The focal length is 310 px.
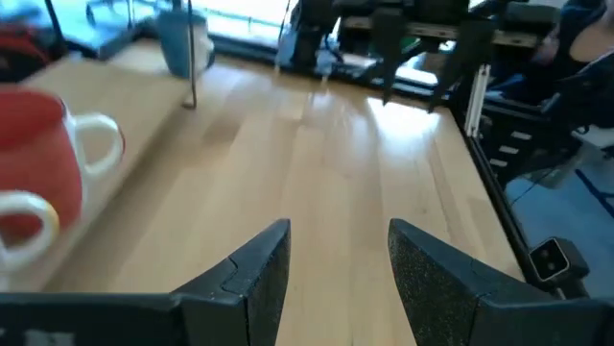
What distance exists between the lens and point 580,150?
1.31 meters

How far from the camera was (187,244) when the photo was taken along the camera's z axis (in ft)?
1.12

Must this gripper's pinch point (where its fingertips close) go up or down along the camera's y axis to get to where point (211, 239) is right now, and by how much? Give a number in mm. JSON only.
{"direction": "down", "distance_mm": 53}

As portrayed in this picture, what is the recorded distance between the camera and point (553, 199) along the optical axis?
2.00 meters

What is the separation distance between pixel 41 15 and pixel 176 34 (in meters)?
2.92

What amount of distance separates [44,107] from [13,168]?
0.07m

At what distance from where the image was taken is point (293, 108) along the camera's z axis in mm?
592

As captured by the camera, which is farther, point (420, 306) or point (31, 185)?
point (31, 185)

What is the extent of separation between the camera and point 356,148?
1.756ft

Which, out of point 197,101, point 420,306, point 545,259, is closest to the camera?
point 420,306

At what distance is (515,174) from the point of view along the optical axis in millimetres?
833

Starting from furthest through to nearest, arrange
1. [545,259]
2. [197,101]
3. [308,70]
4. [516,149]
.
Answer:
[516,149] > [308,70] > [197,101] > [545,259]

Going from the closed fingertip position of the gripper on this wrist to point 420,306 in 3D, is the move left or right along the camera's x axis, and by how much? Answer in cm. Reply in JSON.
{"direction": "right", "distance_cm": 1.9}

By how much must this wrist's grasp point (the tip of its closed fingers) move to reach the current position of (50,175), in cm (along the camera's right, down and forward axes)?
(-20.6, -2.0, 12.2)

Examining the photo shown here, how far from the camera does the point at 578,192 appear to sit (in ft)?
6.94

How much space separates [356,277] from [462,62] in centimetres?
24.3

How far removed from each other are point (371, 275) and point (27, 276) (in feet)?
1.05

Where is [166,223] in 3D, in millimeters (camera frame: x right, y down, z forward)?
(-165, 54, 357)

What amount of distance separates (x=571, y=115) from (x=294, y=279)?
30.26 inches

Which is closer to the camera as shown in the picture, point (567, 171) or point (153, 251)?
point (153, 251)

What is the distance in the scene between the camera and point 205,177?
422 millimetres

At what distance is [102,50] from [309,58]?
0.40 m

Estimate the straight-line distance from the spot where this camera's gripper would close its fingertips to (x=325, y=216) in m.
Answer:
0.30

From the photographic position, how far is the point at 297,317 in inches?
12.10

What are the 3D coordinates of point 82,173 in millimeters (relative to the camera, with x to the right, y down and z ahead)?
(-198, -2, 269)

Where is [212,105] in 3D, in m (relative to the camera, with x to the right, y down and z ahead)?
(-0.172, -0.125, 0.548)

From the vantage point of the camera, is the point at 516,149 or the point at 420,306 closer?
the point at 420,306
